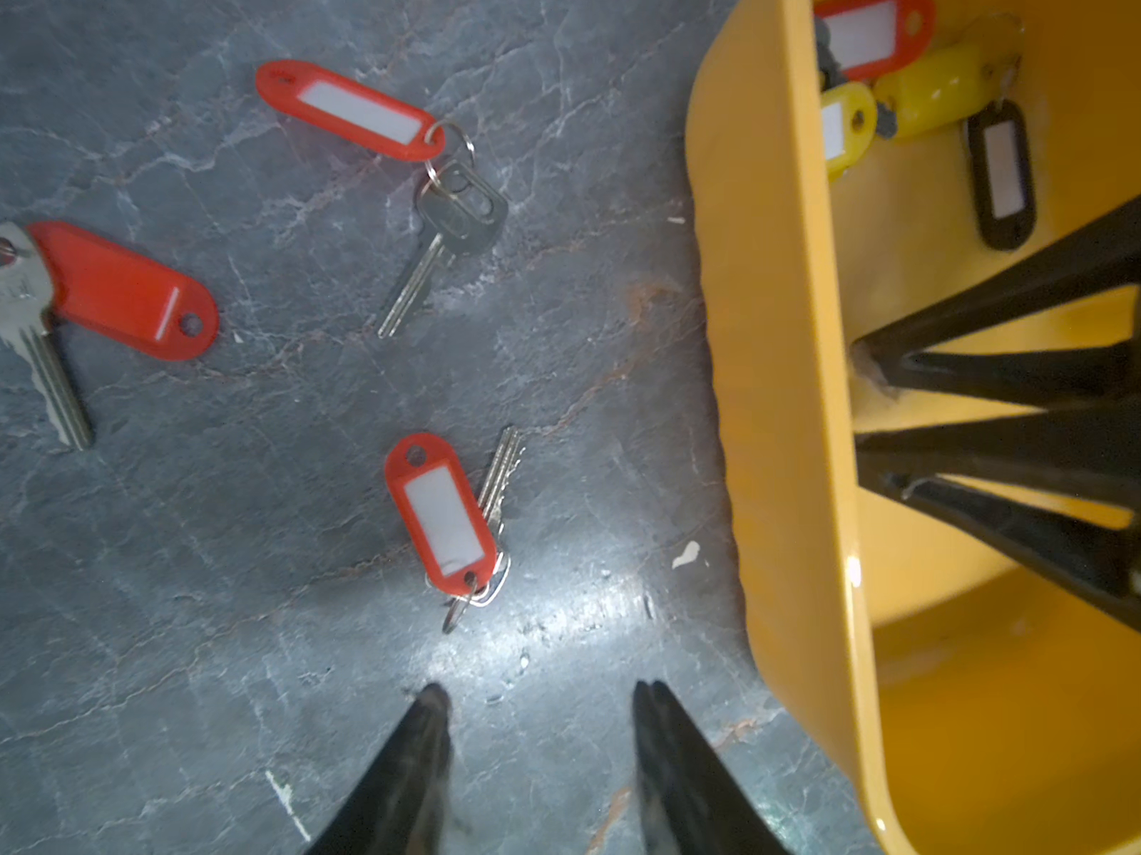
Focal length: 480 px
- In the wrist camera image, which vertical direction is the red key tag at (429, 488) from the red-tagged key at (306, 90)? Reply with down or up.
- down
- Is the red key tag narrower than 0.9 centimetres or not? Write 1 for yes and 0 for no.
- 0
